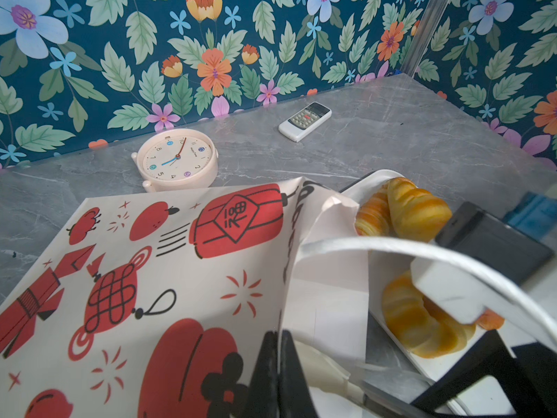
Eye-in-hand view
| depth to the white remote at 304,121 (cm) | 49.5 |
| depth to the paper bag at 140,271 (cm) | 16.7 |
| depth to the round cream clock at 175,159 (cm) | 38.9 |
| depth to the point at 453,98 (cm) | 65.2 |
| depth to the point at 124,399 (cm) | 12.1 |
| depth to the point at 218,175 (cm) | 41.2 |
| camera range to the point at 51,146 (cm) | 42.9 |
